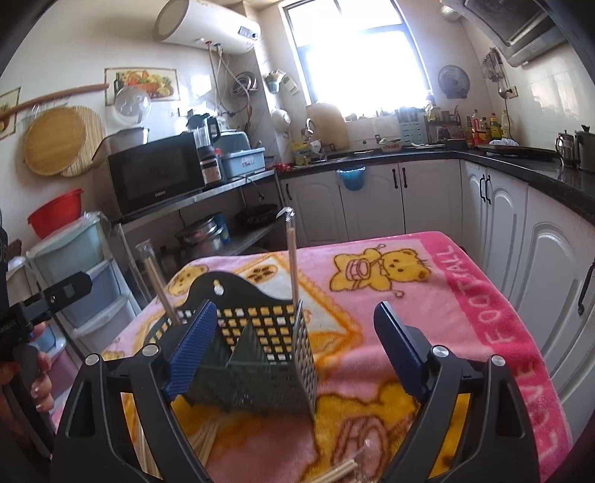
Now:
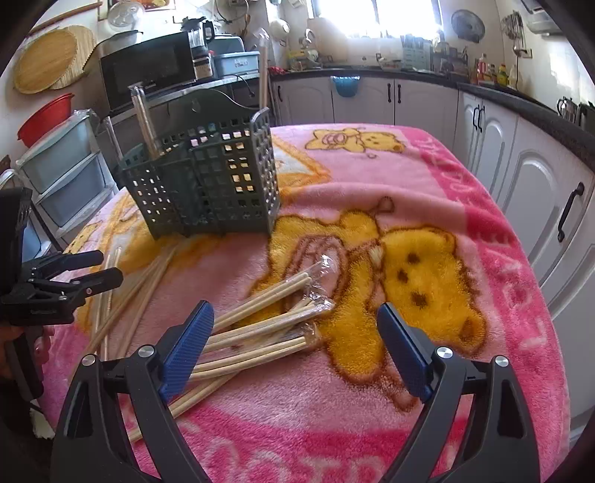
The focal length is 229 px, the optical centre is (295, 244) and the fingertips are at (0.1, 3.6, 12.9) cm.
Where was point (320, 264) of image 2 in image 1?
[364, 449]
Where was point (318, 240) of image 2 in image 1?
[360, 422]
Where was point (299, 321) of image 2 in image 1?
out of view
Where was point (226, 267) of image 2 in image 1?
[275, 451]
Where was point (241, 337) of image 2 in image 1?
out of view
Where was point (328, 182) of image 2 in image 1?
[362, 346]
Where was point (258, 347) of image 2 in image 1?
out of view
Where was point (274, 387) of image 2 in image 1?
out of view
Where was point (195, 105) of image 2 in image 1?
[218, 288]
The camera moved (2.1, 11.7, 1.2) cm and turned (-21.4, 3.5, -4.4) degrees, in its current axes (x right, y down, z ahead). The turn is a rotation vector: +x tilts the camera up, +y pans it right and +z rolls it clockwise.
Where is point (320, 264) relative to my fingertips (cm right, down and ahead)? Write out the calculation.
Match in image 1: (364, 449)
Lens distortion: too large to triangulate
Depth by eye ≈ 19.7 cm
Right of the camera = (x − centre x) × depth ÷ focal length = (320 − 295) × 19.7 ÷ 229 = 2.2 cm
Down from the camera = (y − centre y) × depth ÷ focal length = (264 − 244) × 19.7 ÷ 229 = 1.7 cm
Offset = (right, down, depth) − fingertips = (2.2, 1.7, 19.7) − (0.1, 3.6, 12.9) = (2.1, -1.9, 6.8) cm
Between the fingers? no
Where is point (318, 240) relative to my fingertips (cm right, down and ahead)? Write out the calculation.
Match in image 1: (360, 422)
Lens distortion: too large to triangulate
Depth by eye ≈ 22.5 cm
Right of the camera = (x − centre x) × depth ÷ focal length = (318 − 295) × 22.5 ÷ 229 = 2.3 cm
Down from the camera = (y − centre y) × depth ÷ focal length = (240 − 244) × 22.5 ÷ 229 = -0.4 cm
Offset = (right, down, depth) − fingertips = (2.3, -0.4, 22.5) − (0.1, 3.6, 12.9) = (2.2, -4.0, 9.6) cm
Between the fingers? no
